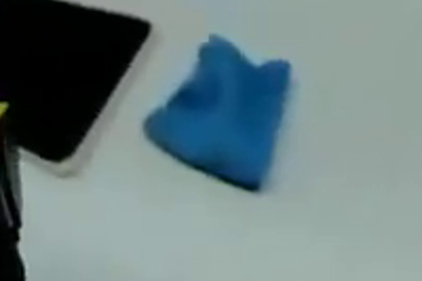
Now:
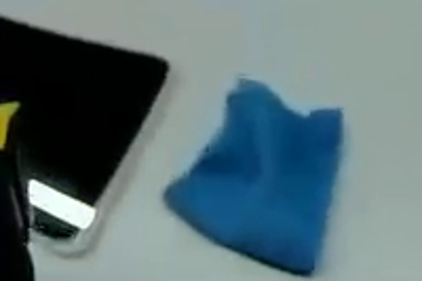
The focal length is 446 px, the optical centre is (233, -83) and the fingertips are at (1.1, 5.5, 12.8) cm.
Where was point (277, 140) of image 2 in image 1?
[237, 85]
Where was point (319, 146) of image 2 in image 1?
[270, 90]
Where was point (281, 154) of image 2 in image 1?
[239, 95]
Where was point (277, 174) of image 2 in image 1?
[235, 110]
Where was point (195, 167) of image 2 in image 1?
[170, 101]
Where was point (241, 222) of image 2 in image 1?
[204, 147]
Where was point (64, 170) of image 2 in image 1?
[57, 110]
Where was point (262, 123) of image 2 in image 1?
[226, 71]
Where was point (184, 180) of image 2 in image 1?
[161, 111]
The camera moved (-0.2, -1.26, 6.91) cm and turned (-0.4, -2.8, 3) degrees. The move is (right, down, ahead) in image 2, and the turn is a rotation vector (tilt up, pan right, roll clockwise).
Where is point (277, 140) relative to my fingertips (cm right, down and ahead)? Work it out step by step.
Same point in image 1: (237, 85)
Lens distortion: too large to triangulate
Estimated depth ≈ 23.3 cm
Right of the camera ≈ 2.5 cm
Down from the camera ≈ 12.8 cm
Offset = (right, down, depth) - fingertips = (2.5, 12.8, 23.3) - (1.1, 5.5, 12.8) = (1.4, 7.3, 10.5) cm
Between the fingers? no
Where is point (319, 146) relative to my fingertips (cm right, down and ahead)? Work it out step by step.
Same point in image 1: (270, 90)
Lens distortion: too large to triangulate
Estimated depth ≈ 22.7 cm
Right of the camera ≈ 4.9 cm
Down from the camera ≈ 13.1 cm
Offset = (right, down, depth) - fingertips = (4.9, 13.1, 22.7) - (1.1, 5.5, 12.8) = (3.8, 7.6, 9.9) cm
Between the fingers? no
